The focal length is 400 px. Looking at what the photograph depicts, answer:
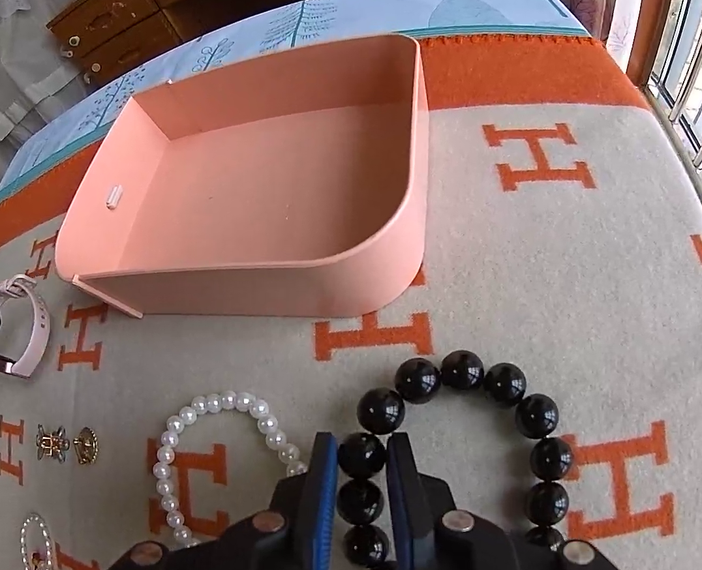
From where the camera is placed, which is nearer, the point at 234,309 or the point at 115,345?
the point at 234,309

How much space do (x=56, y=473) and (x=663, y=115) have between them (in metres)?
0.999

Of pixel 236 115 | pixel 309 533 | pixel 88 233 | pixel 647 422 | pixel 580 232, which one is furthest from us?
pixel 236 115

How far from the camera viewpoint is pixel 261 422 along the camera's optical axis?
0.145 meters

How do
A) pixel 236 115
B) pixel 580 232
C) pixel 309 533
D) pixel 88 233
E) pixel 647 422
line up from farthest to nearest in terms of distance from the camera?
pixel 236 115 > pixel 88 233 > pixel 580 232 > pixel 647 422 > pixel 309 533

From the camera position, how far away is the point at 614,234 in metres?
0.144

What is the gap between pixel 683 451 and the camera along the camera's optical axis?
10.1 centimetres

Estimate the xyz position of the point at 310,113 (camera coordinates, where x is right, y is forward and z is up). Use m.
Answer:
(-0.023, 0.216, 0.100)

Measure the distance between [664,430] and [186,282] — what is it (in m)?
0.188

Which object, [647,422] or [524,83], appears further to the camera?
[524,83]

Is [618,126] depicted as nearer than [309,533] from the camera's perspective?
No

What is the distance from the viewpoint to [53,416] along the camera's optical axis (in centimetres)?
18.2

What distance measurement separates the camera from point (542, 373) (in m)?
0.130

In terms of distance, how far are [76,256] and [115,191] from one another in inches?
1.89

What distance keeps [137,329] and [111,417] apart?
4.9 cm

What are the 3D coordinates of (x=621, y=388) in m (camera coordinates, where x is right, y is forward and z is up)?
(0.100, 0.119, -0.035)

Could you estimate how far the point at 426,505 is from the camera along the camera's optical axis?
73 millimetres

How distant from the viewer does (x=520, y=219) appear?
0.158 metres

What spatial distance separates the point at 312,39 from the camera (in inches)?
10.48

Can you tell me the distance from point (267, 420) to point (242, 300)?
4.8 cm

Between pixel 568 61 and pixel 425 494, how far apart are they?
0.254 m

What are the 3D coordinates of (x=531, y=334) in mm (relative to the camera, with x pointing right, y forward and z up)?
(67, 137, -17)

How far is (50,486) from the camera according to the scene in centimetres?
16.3
